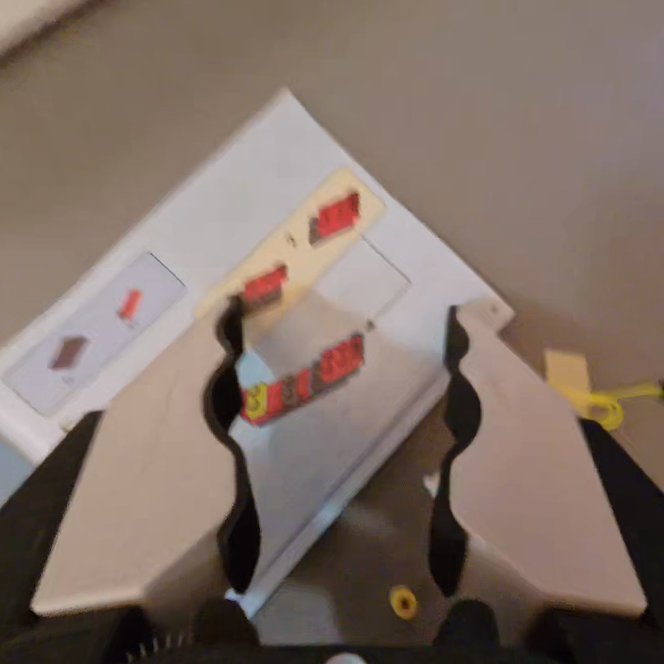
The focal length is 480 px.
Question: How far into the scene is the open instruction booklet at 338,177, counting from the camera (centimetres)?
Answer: 16.2

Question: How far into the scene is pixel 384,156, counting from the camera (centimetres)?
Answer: 16.7

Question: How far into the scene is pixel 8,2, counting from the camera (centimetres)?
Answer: 15.5

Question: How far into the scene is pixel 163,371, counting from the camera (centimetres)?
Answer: 10.4

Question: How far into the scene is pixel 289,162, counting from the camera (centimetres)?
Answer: 16.1

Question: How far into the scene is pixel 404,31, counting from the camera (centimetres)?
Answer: 17.4

